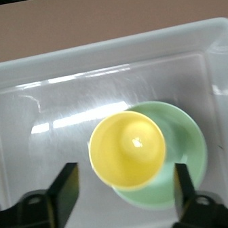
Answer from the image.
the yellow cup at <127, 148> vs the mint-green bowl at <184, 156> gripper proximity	the yellow cup
